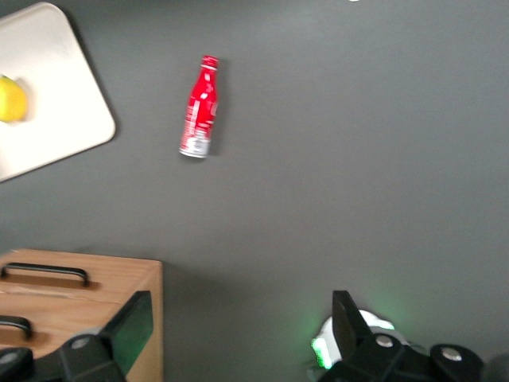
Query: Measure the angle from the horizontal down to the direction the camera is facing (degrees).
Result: roughly 77 deg
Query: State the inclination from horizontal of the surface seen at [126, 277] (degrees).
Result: roughly 90 deg
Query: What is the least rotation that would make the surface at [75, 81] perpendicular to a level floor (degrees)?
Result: roughly 89 deg
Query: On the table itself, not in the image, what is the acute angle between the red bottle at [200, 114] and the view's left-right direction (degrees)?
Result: roughly 77 deg
